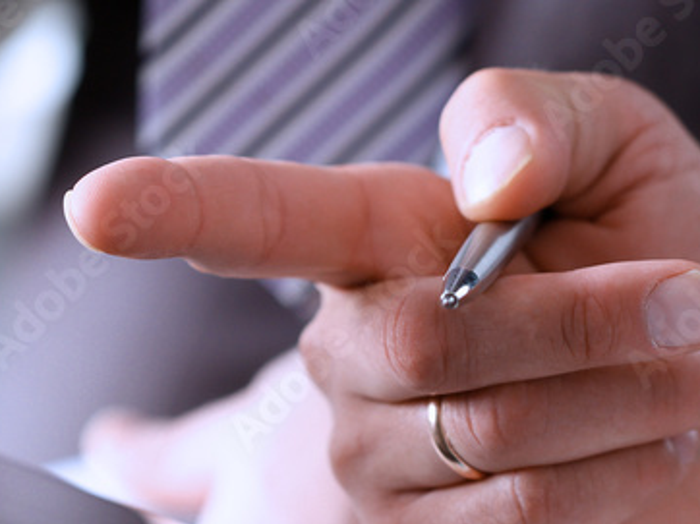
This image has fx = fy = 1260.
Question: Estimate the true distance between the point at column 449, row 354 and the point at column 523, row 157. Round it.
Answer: 4 cm.

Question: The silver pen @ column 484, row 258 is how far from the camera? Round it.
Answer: 23 cm.

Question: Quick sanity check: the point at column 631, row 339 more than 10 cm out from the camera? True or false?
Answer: True.

